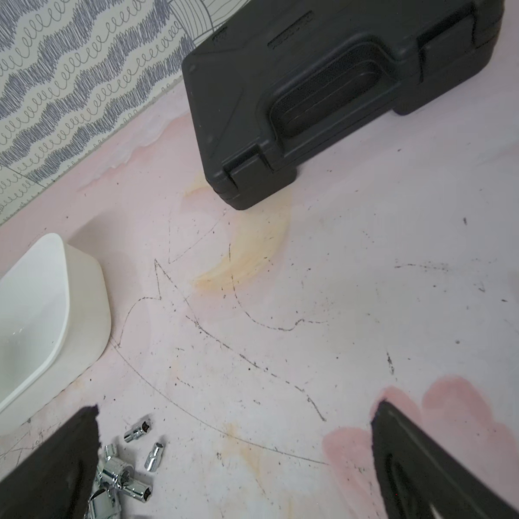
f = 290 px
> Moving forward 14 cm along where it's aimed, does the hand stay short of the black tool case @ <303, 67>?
yes
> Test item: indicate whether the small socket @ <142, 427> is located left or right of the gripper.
left
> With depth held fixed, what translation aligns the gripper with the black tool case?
5.6 cm to the right / 10.9 cm up
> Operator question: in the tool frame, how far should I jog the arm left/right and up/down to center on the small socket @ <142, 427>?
8.5 cm to the left / 16.6 cm down
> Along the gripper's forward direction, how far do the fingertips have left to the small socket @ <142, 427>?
around 11.1 cm
